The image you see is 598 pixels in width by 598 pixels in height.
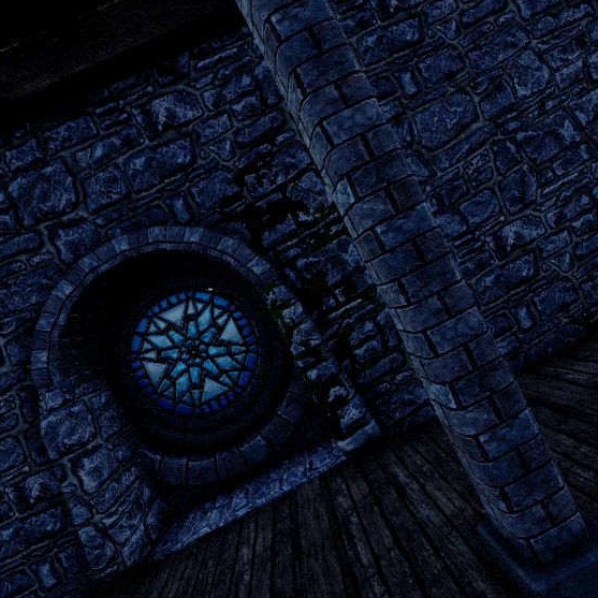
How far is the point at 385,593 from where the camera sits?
2.47 metres

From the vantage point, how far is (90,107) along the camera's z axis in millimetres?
4480

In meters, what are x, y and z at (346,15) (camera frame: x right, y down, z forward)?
(0.64, -3.83, 4.73)

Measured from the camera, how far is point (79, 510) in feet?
13.3

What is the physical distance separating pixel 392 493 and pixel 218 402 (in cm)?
308

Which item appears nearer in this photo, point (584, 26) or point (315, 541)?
point (315, 541)

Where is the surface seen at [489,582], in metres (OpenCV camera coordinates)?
(1.23, 1.84, 2.21)

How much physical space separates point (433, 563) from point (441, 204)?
402 cm

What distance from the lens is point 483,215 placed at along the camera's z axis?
4.74m

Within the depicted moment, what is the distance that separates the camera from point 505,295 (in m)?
4.72

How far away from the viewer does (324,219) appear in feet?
15.1

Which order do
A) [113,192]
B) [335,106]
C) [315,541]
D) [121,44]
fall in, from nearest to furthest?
[335,106]
[315,541]
[121,44]
[113,192]

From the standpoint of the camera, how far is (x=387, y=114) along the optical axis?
471cm

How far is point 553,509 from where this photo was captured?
5.93 feet

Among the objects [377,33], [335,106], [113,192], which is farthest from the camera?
[377,33]

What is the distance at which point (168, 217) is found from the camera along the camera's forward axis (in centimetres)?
449

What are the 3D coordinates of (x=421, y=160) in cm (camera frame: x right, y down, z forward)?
(166, -188, 472)

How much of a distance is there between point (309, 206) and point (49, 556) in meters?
5.56

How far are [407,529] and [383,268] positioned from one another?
246 cm

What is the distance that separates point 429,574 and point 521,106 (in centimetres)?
563

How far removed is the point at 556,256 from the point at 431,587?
174 inches

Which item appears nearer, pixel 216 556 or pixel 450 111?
pixel 216 556

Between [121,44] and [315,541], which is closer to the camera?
[315,541]
